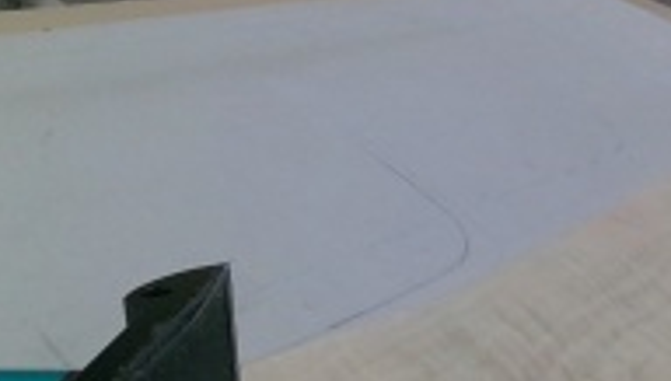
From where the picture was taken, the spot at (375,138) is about 331 mm away.
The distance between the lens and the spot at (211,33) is 403 mm.
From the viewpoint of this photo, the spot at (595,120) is 377 mm away.
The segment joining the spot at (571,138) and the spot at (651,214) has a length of 65 mm.
